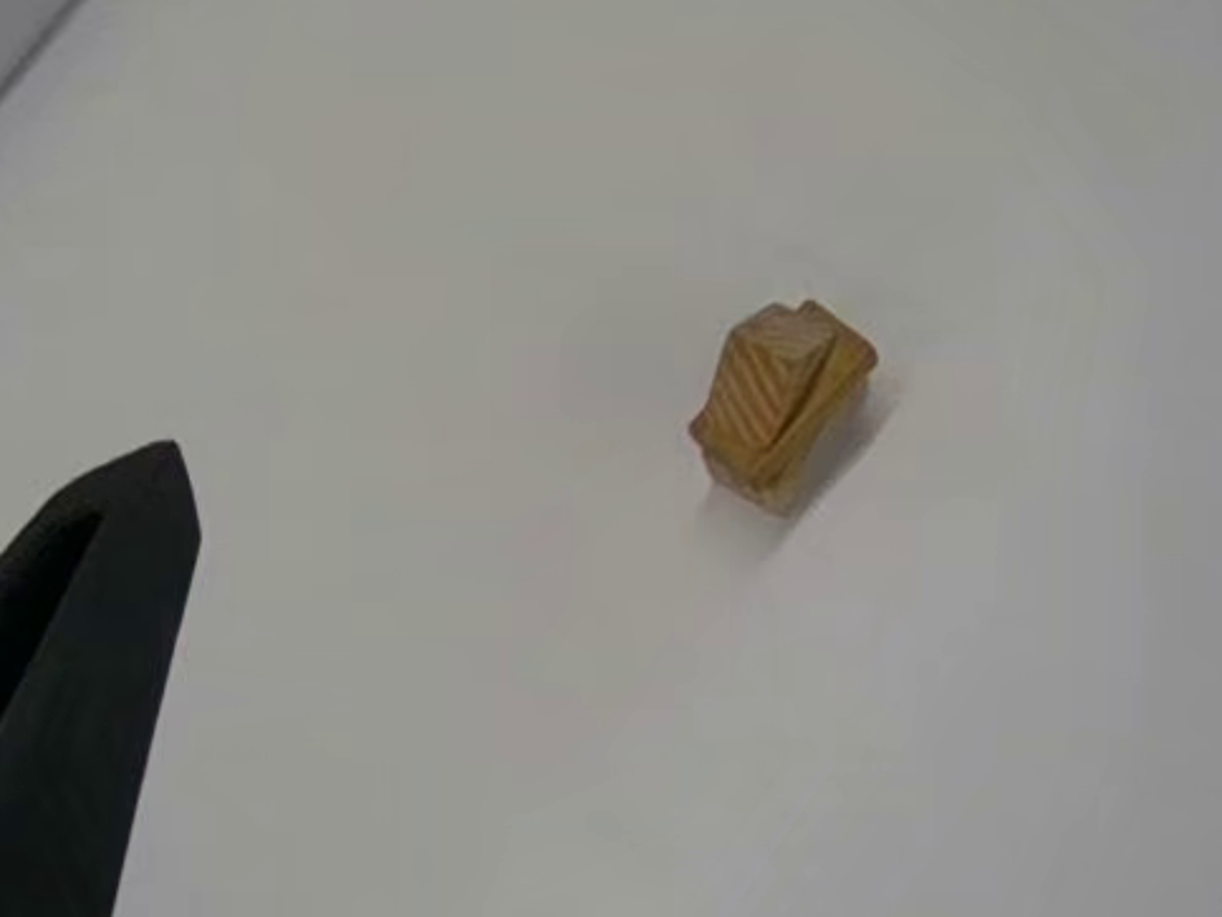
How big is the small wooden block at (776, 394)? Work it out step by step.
True span ≈ 6.6 cm
Opposite edges: (724, 483), (827, 309)
Apparent span = √((827 − 724)² + (483 − 309)²) = 202 px
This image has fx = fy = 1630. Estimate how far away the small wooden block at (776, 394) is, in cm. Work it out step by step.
Depth = focal length × true span ÷ apparent span = 1630 × 6.6 ÷ 202 = 53.3 cm
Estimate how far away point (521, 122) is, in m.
0.627
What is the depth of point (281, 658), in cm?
58.3
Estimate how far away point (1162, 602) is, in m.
0.536
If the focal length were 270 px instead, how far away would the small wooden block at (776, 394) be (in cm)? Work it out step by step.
Depth = focal length × true span ÷ apparent span = 270 × 6.6 ÷ 202 = 8.8 cm
